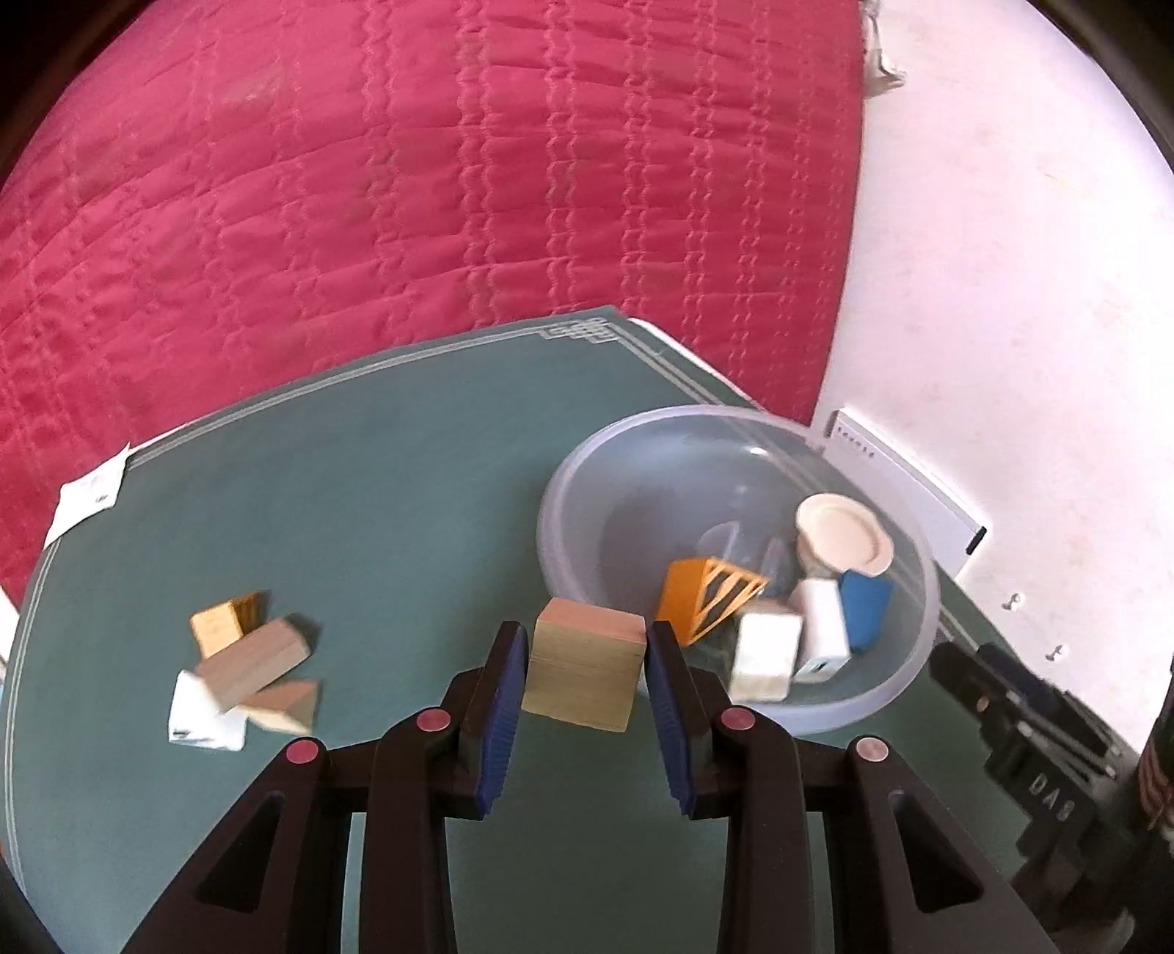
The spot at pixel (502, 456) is 0.0cm above the tabletop.
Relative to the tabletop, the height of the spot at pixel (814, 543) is 2.4cm.
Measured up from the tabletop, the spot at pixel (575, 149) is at 21.6cm.
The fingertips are 7.8cm off the tabletop.
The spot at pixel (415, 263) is 9.3cm above the tabletop.
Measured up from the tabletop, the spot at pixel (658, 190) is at 16.4cm.
